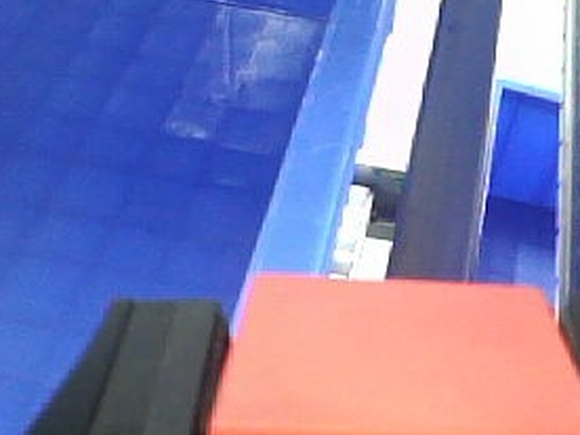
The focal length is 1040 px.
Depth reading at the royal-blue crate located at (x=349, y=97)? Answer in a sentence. The royal-blue crate located at (x=349, y=97) has a depth from the camera of 12.5 in.
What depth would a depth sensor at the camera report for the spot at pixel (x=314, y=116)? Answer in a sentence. The camera sees the spot at pixel (x=314, y=116) at a depth of 12.2 in.
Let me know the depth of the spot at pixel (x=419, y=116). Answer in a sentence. The distance from the camera to the spot at pixel (x=419, y=116) is 21.0 in.
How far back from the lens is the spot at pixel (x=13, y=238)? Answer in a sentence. The depth of the spot at pixel (x=13, y=238) is 19.4 in.
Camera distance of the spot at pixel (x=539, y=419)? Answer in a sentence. Along the camera's viewing axis, the spot at pixel (x=539, y=419) is 3.5 in out.
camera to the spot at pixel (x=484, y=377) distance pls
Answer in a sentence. From the viewpoint of this photo, the spot at pixel (x=484, y=377) is 3.7 in away.
